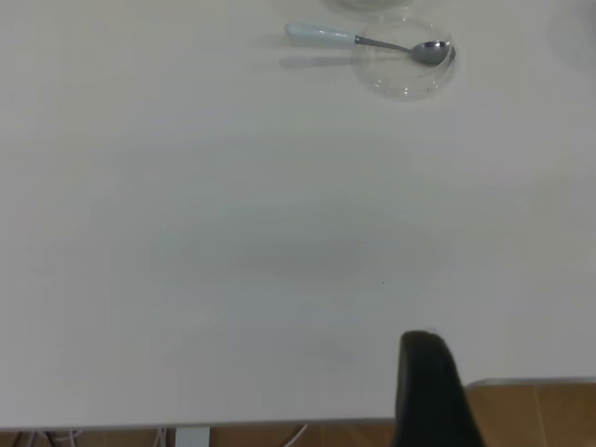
Give me the range from the camera to the point at (2, 332).
(a) 30 cm
(b) 49 cm
(c) 78 cm
(d) 127 cm
b
Which has the larger distance to the camera, the point at (298, 284) or the point at (18, 86)?
(a) the point at (298, 284)
(b) the point at (18, 86)
b
For the point at (473, 64) and the point at (490, 274), whose distance to the camera is larger?
(a) the point at (473, 64)
(b) the point at (490, 274)
a
Estimate the distance between the camera and the point at (71, 246).
(a) 108 cm
(b) 24 cm
(c) 51 cm
c
Guess how far the point at (365, 187) is from the lens.
(a) 53 cm
(b) 87 cm
a
